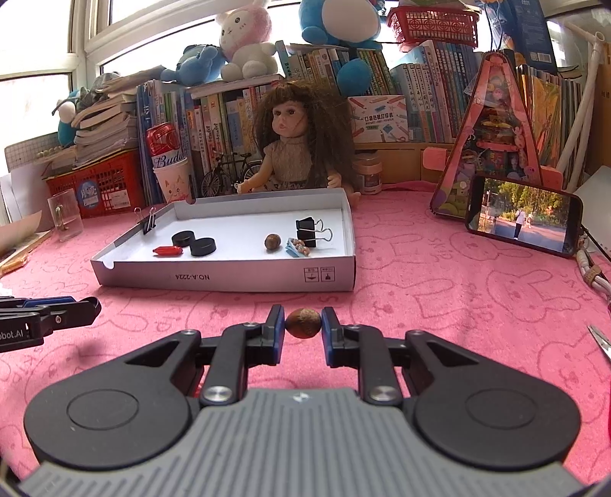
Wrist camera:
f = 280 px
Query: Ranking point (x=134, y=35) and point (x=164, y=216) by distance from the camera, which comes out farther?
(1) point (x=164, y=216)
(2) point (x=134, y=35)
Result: 2
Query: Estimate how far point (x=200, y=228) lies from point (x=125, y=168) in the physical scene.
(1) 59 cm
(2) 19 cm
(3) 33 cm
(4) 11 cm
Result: 3
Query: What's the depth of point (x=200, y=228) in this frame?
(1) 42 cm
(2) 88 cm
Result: 1
